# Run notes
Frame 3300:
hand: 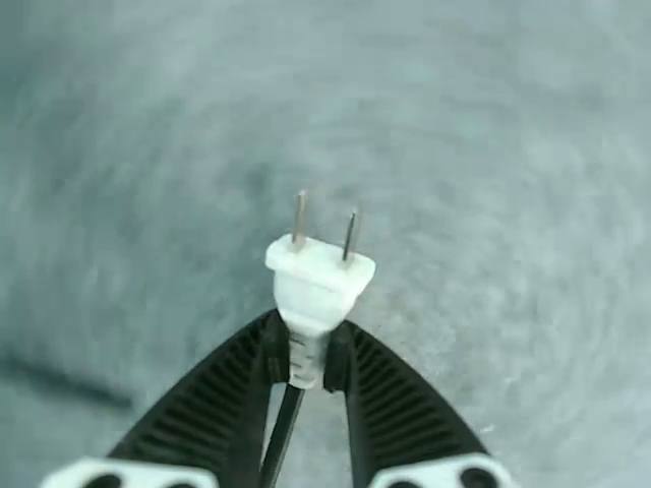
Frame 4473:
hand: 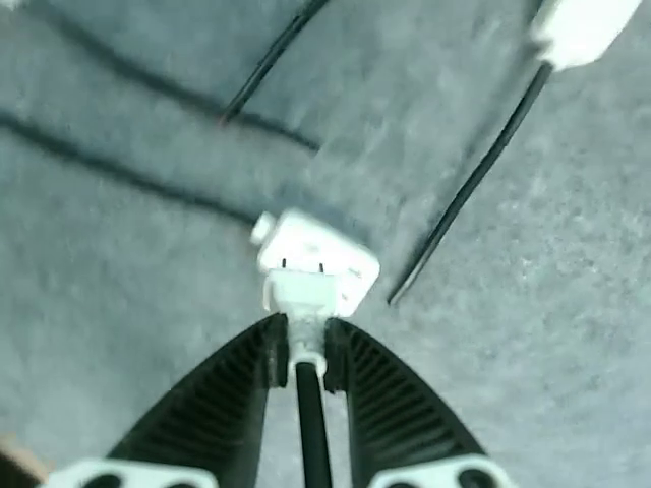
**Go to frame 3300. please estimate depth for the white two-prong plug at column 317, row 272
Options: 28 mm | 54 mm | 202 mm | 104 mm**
104 mm

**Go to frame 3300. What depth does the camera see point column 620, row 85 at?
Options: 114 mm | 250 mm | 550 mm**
114 mm

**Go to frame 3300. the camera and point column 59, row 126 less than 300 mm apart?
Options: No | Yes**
Yes

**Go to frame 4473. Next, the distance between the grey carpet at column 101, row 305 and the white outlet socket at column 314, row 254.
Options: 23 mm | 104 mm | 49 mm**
104 mm

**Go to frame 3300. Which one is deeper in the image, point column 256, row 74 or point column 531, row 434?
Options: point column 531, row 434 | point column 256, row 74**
point column 531, row 434

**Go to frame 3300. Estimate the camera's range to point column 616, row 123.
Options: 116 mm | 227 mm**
116 mm

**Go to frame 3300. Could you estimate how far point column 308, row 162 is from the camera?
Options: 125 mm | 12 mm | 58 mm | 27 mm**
125 mm

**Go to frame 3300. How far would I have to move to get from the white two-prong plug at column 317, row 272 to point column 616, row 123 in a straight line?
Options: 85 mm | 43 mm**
85 mm

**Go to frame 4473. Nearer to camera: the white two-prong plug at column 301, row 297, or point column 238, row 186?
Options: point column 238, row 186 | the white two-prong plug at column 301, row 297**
the white two-prong plug at column 301, row 297

